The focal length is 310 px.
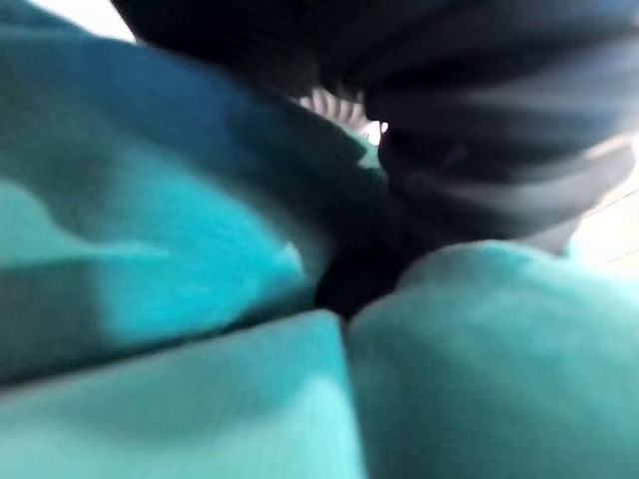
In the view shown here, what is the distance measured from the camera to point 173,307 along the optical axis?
0.170 ft

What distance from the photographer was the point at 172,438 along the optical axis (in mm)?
33

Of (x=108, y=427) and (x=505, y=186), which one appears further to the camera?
(x=505, y=186)

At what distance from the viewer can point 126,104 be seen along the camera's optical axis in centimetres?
5.6

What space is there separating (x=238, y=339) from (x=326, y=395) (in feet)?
0.050

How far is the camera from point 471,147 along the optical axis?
63 mm

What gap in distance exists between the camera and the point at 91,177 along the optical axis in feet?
0.164

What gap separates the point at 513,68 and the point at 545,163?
0.065ft

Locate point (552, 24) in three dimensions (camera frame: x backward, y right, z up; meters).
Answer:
(-0.045, 0.033, 0.034)

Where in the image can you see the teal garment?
(201, 250)

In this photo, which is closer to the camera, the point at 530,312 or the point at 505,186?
the point at 530,312

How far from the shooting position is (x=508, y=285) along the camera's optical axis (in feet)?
0.152

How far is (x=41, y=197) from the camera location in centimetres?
4.7

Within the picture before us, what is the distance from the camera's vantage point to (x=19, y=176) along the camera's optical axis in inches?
1.95

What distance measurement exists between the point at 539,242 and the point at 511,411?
0.173ft

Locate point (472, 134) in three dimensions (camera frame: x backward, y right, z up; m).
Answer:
(-0.061, 0.028, 0.024)

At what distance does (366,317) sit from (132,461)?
3.5 centimetres
